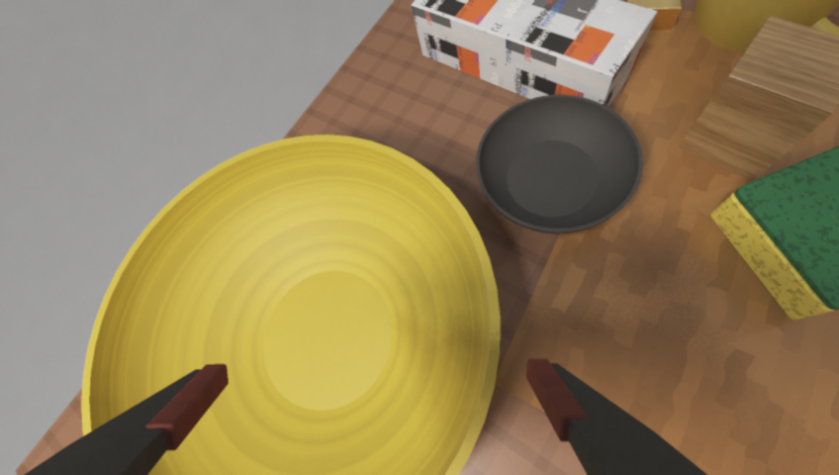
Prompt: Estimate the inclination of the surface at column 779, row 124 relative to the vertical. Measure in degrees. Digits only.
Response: 0

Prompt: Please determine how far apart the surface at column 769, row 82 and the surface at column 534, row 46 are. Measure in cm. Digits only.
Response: 12.4

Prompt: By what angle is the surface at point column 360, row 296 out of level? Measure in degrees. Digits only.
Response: 0

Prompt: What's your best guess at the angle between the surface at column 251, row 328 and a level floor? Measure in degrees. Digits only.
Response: 26

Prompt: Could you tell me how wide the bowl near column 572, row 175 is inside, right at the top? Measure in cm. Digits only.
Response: 9.3

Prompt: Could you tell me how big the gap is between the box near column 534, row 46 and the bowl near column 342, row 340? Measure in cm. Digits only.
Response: 11.5

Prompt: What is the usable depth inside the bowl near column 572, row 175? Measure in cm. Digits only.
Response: 2.3

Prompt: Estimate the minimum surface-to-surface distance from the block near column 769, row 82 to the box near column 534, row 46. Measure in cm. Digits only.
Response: 5.3

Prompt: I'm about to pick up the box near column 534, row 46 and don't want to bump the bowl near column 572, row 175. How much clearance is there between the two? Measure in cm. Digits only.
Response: 0.6

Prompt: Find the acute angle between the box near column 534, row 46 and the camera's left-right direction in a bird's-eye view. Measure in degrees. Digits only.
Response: 36

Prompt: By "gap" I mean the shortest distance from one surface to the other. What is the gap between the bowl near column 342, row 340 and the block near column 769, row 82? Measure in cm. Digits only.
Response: 15.1

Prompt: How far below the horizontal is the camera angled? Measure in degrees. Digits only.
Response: 66

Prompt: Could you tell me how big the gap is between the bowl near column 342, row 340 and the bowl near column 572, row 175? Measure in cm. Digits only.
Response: 3.1

